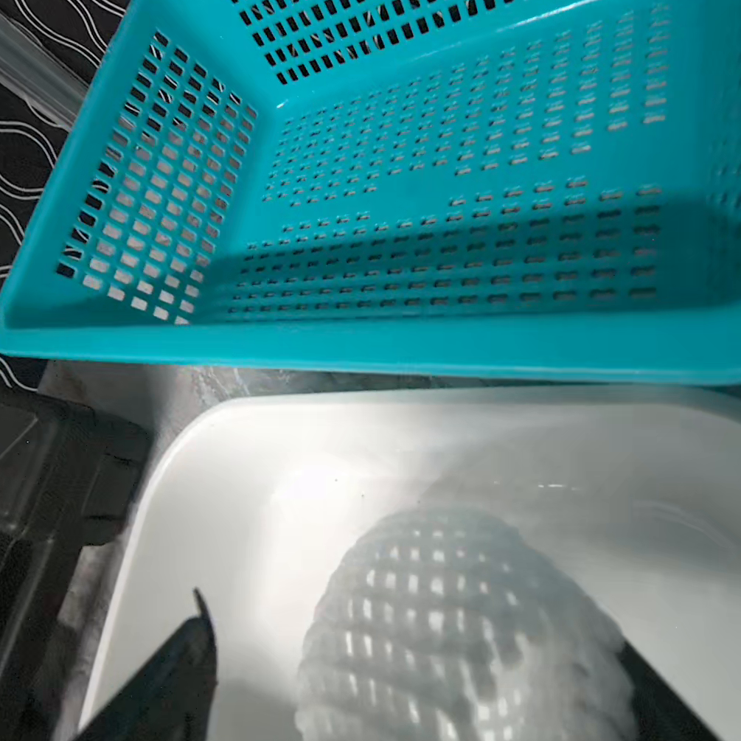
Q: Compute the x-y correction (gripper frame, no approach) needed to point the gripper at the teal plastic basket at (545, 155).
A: The in-plane displacement from the gripper axis to the teal plastic basket at (545, 155) amounts to 7.2 centimetres to the right and 6.5 centimetres up.
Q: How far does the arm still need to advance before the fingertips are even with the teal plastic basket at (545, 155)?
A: The teal plastic basket at (545, 155) is 20.6 centimetres ahead.
